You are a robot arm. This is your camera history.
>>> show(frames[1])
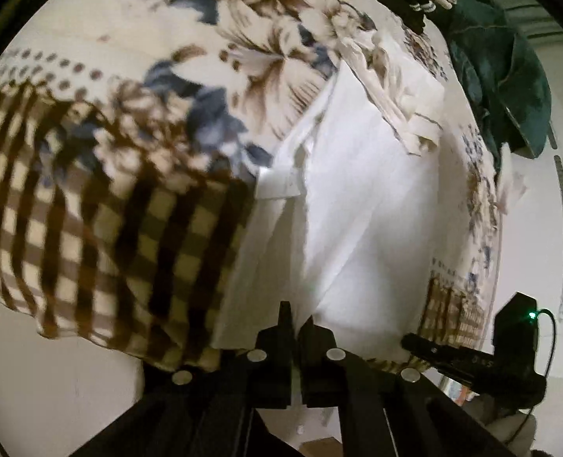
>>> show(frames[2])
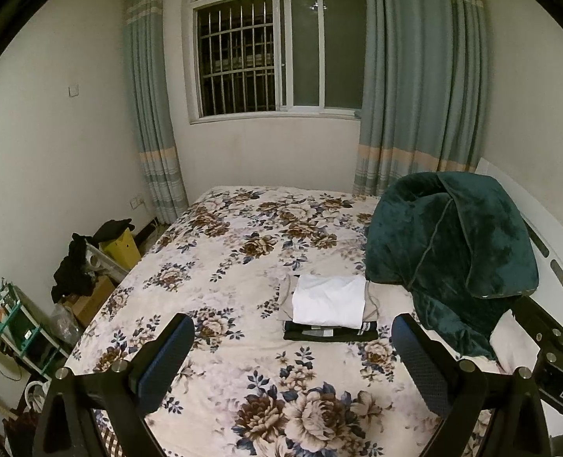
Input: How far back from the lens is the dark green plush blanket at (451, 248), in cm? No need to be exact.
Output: 83
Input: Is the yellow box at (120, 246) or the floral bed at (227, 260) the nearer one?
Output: floral bed
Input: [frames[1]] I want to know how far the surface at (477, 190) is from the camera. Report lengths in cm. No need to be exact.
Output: 47
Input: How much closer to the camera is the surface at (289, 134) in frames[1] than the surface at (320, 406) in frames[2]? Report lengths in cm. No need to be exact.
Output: 35
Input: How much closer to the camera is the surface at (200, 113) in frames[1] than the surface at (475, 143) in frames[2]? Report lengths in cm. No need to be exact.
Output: 107
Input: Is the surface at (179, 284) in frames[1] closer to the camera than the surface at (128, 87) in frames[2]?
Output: yes
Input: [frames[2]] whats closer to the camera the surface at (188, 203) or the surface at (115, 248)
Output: surface at (115, 248)
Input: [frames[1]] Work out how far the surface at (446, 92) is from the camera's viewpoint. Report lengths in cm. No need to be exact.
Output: 41
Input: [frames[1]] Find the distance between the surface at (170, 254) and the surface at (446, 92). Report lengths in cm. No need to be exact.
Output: 66
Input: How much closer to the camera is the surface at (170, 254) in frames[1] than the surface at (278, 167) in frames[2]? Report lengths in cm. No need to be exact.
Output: 179
